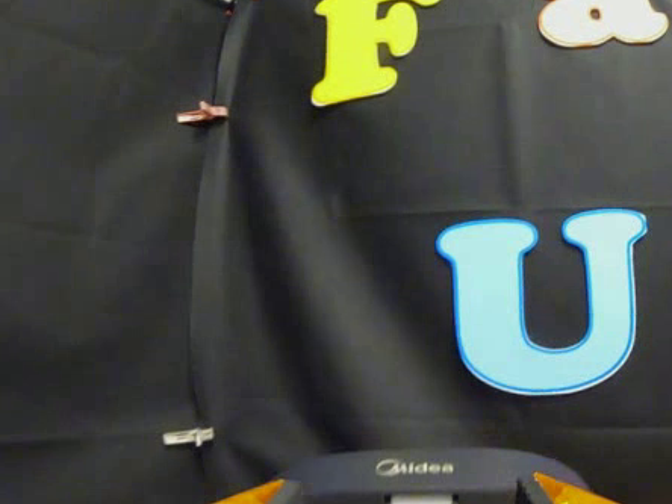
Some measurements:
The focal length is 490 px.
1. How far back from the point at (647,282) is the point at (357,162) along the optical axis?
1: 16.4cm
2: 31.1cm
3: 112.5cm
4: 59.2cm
2: 31.1cm
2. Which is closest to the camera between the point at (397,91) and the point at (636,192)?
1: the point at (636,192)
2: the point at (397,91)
1: the point at (636,192)
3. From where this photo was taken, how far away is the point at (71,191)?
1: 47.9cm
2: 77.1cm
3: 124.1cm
2: 77.1cm
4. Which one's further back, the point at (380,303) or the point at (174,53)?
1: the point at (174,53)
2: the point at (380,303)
1: the point at (174,53)
